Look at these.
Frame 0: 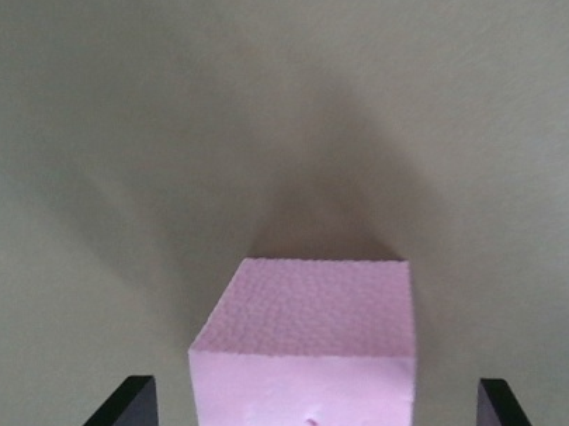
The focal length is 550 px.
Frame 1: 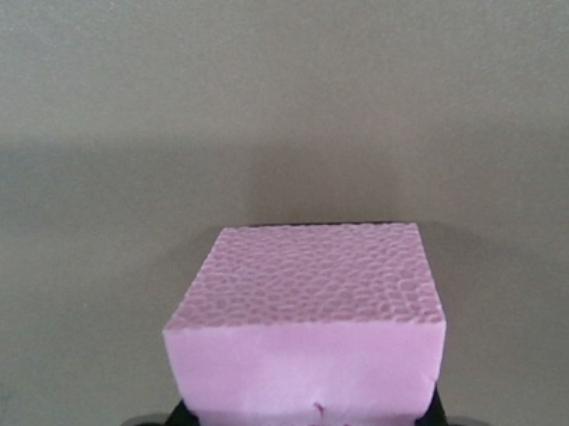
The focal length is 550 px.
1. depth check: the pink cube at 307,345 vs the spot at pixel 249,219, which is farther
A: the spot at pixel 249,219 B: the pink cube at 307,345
A
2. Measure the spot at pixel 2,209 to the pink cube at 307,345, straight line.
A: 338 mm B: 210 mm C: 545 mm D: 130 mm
D
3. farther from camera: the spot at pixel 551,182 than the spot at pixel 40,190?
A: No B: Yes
A
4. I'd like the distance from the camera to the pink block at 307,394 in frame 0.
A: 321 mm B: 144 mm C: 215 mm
B
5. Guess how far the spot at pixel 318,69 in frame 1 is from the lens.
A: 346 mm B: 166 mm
B
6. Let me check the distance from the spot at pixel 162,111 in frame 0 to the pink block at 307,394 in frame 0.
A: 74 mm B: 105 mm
B
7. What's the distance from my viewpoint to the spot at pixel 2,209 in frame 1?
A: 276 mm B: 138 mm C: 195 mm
C
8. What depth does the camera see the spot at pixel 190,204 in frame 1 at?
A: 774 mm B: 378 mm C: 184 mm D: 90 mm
C
